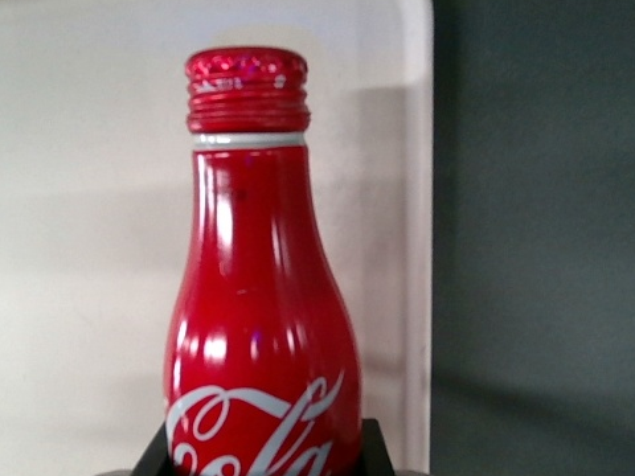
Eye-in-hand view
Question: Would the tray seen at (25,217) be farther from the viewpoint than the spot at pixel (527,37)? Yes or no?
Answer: yes

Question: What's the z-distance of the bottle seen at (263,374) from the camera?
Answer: 4.3in

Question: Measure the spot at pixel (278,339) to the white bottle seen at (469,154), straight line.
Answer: This image doesn't seem to have a white bottle in it.

